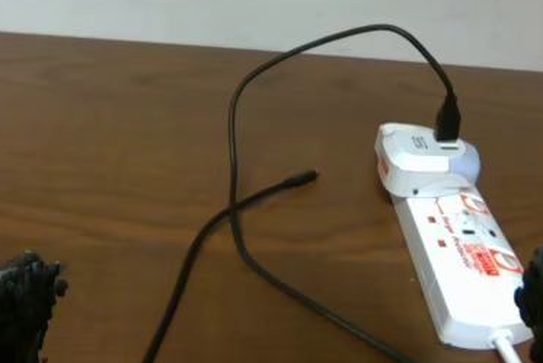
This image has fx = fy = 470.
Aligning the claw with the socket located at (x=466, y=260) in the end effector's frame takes 11.8 cm to the right and 12.9 cm down.
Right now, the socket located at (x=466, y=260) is 23.8 cm from the gripper tips.
